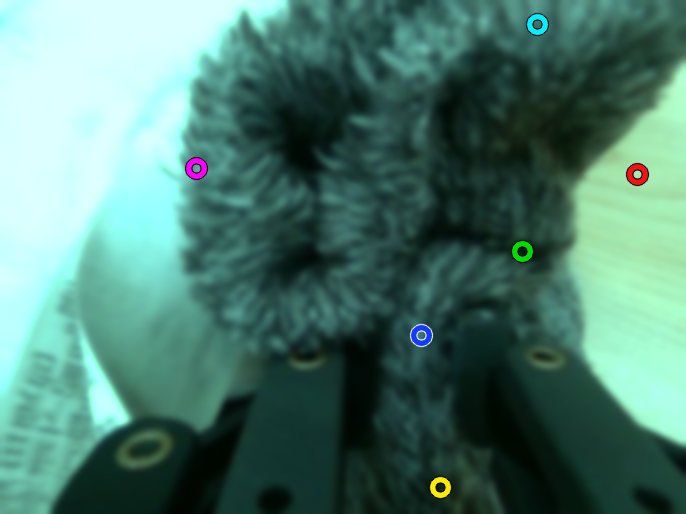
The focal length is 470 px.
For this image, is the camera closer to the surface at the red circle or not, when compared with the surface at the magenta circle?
no
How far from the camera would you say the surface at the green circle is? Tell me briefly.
Estimated at 8.0 centimeters.
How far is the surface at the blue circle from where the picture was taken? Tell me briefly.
Estimated at 7.8 centimeters.
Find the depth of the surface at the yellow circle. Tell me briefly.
Maybe 7.6 centimeters.
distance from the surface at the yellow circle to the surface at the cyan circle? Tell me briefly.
About 7.2 centimeters.
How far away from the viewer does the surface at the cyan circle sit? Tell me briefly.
Around 6.1 centimeters.
